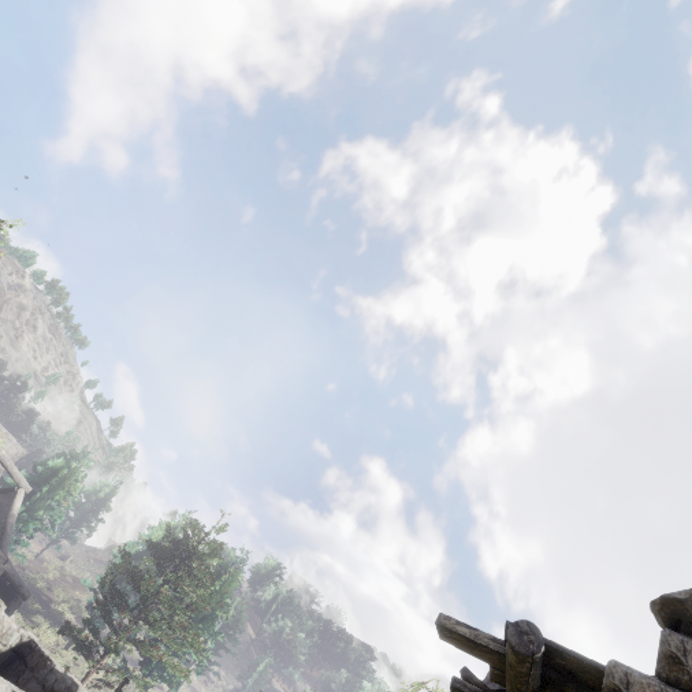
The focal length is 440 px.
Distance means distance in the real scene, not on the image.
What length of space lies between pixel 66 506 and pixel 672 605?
37.8m

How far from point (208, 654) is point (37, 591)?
71.7 feet

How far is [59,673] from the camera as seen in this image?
10148 mm

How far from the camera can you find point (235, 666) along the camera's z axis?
77197 millimetres

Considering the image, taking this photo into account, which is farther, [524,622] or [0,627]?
[0,627]

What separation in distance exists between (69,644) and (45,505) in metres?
10.9

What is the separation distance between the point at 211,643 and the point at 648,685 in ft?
110

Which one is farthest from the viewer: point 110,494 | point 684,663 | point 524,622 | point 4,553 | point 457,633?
point 110,494

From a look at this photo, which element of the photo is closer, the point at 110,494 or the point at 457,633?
the point at 457,633

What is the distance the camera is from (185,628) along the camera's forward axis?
2115 centimetres

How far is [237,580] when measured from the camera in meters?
30.3

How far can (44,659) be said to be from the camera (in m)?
10.5

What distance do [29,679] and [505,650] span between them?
11480 mm

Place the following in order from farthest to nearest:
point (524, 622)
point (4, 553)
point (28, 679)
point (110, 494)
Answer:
point (110, 494) > point (4, 553) > point (28, 679) > point (524, 622)

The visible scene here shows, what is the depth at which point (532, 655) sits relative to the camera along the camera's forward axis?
157 inches

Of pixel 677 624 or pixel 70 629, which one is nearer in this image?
pixel 677 624

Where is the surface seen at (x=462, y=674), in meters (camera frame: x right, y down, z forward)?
(1.76, 4.97, 6.86)

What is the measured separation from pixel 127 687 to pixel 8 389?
80256 mm

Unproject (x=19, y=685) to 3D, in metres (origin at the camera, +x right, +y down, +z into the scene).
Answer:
(-7.47, 7.73, 10.13)

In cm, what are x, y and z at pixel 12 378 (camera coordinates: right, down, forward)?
(-5734, 536, 7427)

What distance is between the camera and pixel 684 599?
12.0 feet

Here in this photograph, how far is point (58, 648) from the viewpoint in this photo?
3158 centimetres

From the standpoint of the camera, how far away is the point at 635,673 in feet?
11.2
